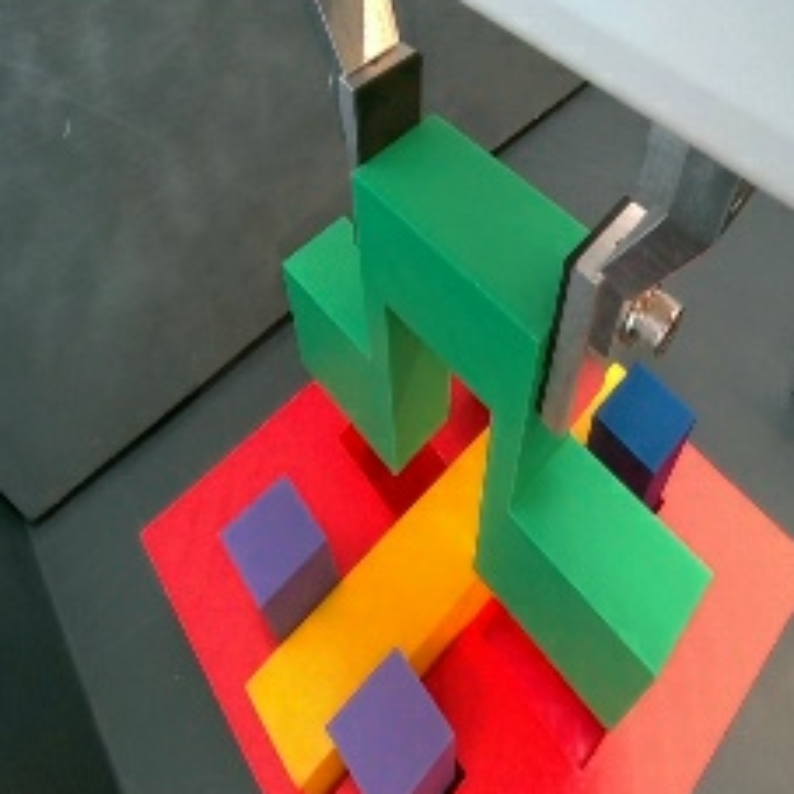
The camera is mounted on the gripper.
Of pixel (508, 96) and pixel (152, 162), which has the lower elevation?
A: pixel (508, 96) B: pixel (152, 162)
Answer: A
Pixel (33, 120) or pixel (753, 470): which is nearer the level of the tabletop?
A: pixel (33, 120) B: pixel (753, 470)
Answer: B
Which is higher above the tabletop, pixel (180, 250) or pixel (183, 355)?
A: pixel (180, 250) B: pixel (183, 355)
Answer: A
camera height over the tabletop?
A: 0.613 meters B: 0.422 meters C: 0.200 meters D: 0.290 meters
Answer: D
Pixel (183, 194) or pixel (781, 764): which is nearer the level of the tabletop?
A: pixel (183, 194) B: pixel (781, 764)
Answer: B
